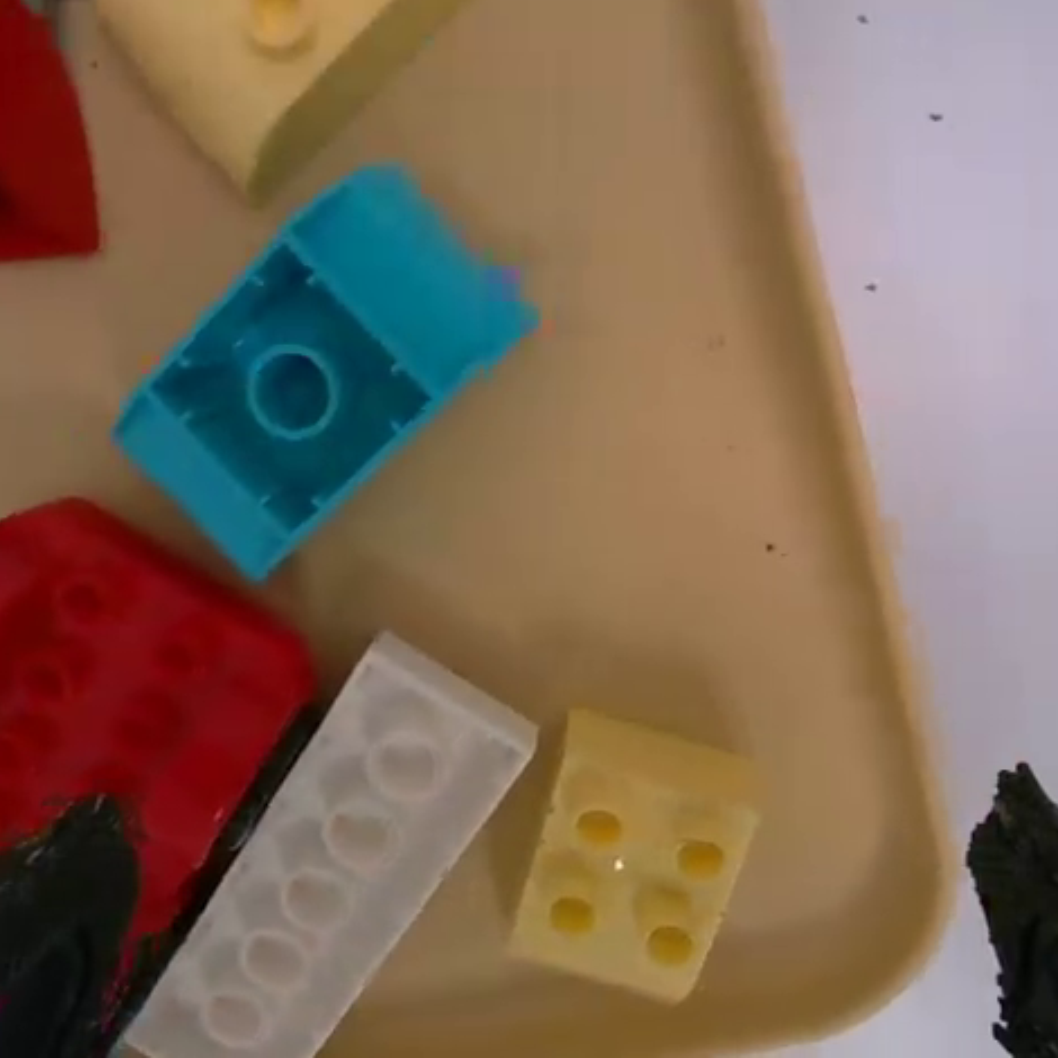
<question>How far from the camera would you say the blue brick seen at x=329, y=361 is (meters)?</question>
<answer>Its depth is about 0.126 meters.</answer>
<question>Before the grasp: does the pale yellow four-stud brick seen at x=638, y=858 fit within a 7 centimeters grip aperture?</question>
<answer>yes</answer>
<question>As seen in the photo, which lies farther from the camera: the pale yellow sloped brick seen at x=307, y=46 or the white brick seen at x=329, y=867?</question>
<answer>The farther one is the white brick.</answer>
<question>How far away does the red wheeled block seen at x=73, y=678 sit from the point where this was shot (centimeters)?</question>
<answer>The red wheeled block seen at x=73, y=678 sits about 13.9 centimeters away.</answer>
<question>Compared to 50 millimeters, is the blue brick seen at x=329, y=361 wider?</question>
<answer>no</answer>
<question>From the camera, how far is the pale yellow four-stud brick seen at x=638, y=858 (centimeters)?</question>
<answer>Looks like 14.2 centimeters.</answer>
